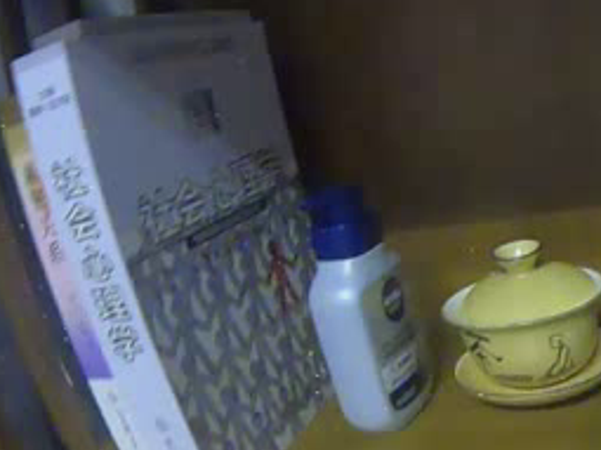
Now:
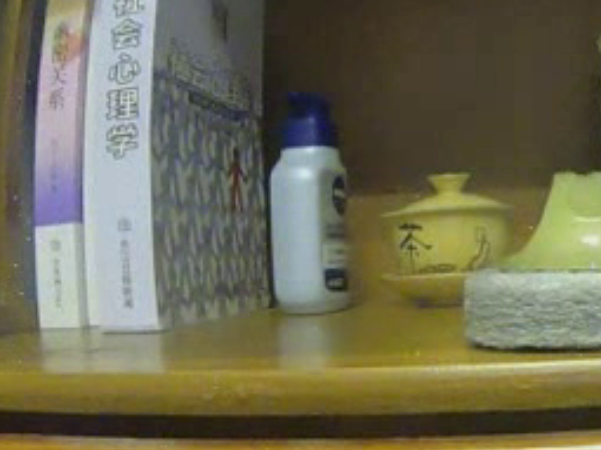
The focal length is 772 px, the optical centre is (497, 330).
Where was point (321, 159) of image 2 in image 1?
[363, 271]
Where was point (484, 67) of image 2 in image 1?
[560, 40]
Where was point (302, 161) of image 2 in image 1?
[341, 279]
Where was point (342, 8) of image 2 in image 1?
out of view
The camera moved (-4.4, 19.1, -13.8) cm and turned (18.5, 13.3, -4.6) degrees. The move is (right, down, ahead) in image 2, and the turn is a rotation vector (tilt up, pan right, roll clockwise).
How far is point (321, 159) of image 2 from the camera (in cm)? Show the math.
Match in image 1: (363, 271)
Lens distortion: too large to triangulate
Estimated depth ≈ 46.8 cm
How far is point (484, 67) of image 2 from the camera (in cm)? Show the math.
Match in image 1: (560, 40)
Lens distortion: too large to triangulate
Estimated depth ≈ 58.2 cm
